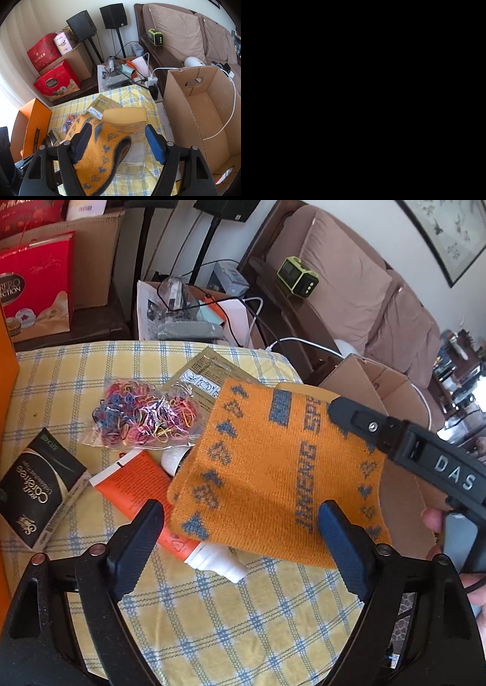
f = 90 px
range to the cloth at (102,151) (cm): 10
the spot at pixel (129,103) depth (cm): 25
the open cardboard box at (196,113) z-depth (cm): 25
